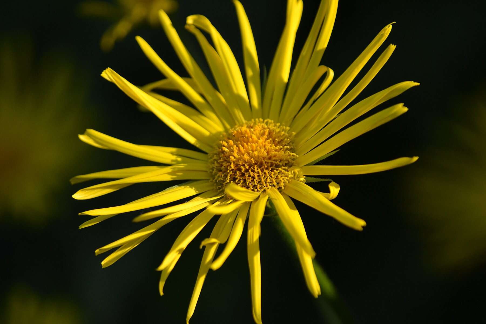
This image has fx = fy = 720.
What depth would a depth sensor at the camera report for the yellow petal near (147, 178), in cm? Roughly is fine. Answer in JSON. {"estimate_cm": 13}
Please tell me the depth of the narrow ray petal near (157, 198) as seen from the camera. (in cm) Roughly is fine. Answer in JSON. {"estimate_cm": 12}
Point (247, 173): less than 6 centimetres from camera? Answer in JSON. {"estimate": false}
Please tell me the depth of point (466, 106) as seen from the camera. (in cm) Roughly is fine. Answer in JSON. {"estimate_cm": 14}
